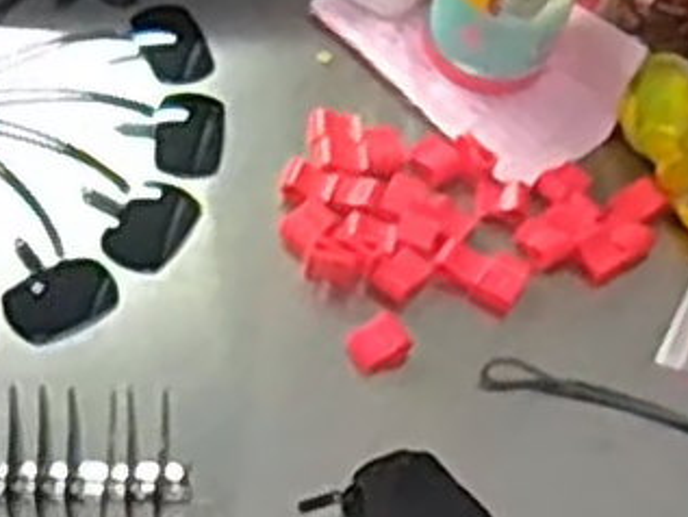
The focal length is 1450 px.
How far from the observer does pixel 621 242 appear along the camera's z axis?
2.607 ft

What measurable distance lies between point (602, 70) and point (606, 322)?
175mm

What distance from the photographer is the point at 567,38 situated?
0.878 meters

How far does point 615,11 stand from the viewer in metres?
0.862

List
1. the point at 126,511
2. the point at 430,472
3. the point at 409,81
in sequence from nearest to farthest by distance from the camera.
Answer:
the point at 126,511, the point at 430,472, the point at 409,81

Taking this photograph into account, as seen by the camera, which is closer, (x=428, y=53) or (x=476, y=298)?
(x=476, y=298)

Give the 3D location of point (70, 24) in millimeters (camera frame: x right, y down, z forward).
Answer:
(-161, -137, 858)

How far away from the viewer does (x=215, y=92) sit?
32.88 inches

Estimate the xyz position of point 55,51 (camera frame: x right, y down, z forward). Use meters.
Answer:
(-0.167, -0.120, 0.845)

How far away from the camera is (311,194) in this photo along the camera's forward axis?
783 mm

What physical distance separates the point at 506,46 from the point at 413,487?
250 millimetres

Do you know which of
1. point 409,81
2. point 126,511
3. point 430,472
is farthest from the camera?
point 409,81

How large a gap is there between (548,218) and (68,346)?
0.267m

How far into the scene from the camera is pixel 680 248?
0.799 meters

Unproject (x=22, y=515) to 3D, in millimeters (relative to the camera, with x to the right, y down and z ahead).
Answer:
(-135, 108, 595)

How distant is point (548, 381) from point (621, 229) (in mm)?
106

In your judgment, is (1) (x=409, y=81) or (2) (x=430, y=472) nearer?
(2) (x=430, y=472)

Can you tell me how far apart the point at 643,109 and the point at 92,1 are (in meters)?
0.323

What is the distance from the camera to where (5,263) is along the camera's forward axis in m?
0.744

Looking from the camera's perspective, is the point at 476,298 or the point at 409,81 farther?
the point at 409,81

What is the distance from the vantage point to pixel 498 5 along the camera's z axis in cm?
81.2

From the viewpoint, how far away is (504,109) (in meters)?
0.845

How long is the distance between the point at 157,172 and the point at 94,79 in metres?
0.076
